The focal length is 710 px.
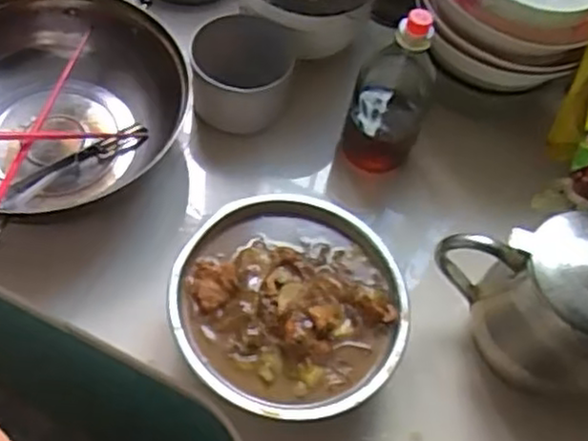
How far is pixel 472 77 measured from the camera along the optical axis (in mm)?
679

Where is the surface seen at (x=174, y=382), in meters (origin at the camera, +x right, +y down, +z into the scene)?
(-0.101, 0.133, 0.600)

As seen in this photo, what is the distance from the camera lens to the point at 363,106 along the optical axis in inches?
25.97

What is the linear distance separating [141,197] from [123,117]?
113 millimetres

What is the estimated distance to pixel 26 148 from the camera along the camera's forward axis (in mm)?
645

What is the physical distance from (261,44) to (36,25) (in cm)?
23.9

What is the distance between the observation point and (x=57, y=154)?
69.2cm

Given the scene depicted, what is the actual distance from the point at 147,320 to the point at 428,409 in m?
0.245

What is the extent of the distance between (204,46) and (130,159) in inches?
6.24

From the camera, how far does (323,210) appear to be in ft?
2.085

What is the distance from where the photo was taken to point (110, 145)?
693mm

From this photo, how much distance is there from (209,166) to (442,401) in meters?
0.325

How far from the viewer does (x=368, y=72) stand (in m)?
0.675

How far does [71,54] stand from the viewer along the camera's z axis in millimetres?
712

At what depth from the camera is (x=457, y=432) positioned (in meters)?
0.616

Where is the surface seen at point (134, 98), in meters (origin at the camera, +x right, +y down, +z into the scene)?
(-0.171, -0.130, 0.738)

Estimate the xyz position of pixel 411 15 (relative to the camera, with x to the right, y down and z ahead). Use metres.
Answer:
(0.096, -0.170, 0.586)
